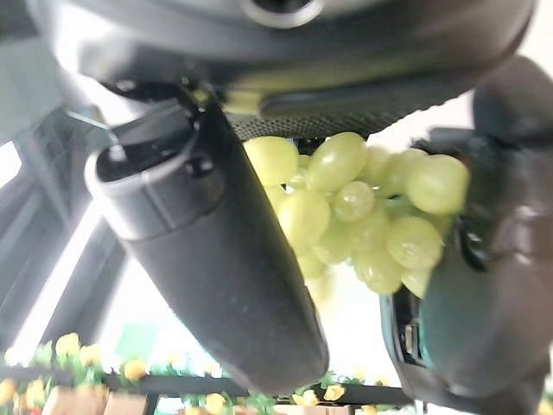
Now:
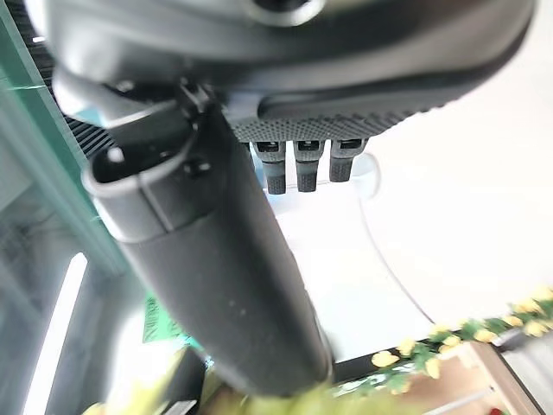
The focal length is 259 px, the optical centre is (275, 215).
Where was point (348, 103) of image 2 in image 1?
on the gripper
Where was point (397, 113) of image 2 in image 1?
on the gripper
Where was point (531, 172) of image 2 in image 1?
out of view
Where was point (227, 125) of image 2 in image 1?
on the gripper
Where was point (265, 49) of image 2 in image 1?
on the gripper
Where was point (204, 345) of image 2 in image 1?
on the gripper
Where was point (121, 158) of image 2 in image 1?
on the gripper
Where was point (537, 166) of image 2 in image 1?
out of view
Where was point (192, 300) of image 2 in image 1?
on the gripper
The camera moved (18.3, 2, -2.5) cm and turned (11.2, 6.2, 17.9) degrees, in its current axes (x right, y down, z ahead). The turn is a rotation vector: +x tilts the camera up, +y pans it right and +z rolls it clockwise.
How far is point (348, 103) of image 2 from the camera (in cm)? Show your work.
In image 1: it moves with the camera, so can't triangulate
Estimated depth ≈ 5.6 cm
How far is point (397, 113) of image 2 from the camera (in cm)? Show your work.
In image 1: it moves with the camera, so can't triangulate
Estimated depth ≈ 6.3 cm
